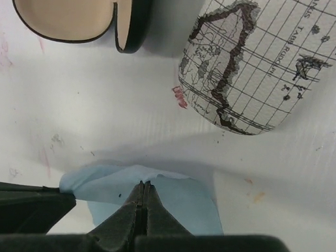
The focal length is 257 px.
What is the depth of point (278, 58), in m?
0.101
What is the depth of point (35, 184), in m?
0.295
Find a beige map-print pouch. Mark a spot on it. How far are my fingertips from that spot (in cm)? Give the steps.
Where the fingertips would meet: at (145, 191), depth ≈ 14.9 cm
Beige map-print pouch: at (258, 66), depth ≈ 10.5 cm
Forward = object depth - fingertip depth = 10.5 - 14.9 = -4.4 cm
Right of the fingertips ≈ 4.8 cm
Down from the fingertips ≈ -5.7 cm
Total distance = √(forward² + right² + down²) = √((-4.4)² + 4.8² + (-5.7)²) = 8.7 cm
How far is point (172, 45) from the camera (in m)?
0.158
